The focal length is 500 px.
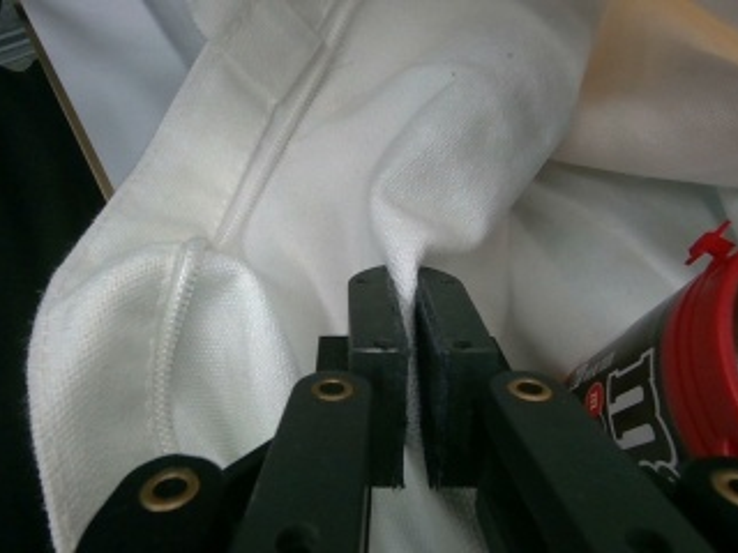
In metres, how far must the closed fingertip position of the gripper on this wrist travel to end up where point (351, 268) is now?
0.018

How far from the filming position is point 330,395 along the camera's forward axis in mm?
69

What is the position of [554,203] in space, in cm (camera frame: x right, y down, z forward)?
(6.6, -2.6, 18.0)

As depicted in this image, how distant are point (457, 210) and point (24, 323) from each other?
208mm

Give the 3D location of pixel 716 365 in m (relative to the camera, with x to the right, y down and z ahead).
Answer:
(0.056, 0.014, 0.082)

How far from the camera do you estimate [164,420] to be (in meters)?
0.114

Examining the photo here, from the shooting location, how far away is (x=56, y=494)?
0.092 m

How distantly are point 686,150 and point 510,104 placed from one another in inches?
3.59

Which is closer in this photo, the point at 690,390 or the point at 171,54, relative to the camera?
the point at 690,390

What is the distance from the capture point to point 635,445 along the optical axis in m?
0.104

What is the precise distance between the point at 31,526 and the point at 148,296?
13.8cm

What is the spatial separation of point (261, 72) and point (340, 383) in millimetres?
109

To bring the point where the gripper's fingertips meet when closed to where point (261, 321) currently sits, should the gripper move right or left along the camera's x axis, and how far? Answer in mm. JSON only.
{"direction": "left", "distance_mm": 32}

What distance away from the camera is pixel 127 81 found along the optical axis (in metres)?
0.207

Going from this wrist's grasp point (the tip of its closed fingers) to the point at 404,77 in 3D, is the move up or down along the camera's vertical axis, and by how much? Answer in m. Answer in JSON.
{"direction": "up", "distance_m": 0.061}

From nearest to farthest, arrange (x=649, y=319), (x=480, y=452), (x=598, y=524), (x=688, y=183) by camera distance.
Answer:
(x=598, y=524), (x=480, y=452), (x=649, y=319), (x=688, y=183)

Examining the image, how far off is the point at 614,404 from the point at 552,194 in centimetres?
9.2

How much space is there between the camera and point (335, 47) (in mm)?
153

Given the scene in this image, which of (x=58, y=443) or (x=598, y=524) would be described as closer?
(x=598, y=524)

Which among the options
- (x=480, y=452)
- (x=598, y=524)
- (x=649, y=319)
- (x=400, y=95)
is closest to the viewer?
(x=598, y=524)

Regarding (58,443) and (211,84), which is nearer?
(58,443)

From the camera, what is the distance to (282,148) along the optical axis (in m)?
0.154

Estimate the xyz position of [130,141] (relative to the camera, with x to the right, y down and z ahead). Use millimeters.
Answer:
(-93, -53, 192)

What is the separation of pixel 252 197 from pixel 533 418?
113 millimetres

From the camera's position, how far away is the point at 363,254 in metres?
0.121

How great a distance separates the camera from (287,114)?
153 mm

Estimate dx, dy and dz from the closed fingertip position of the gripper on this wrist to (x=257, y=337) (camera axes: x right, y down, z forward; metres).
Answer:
(-0.032, 0.008, 0.005)
